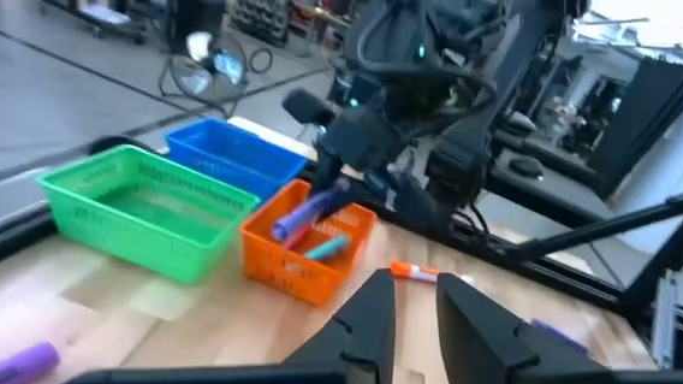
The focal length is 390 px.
How far the fingers are from the purple marker located at x=29, y=365?
0.264 m
If the gripper moves 0.7 m in the direction it points, is it still short of the teal marker located at x=328, y=248, or not? Write 1 for yes and 0 for no.
0
Determine the left-right offset of the teal marker located at x=328, y=248 from the fingertips.
0.076 m left
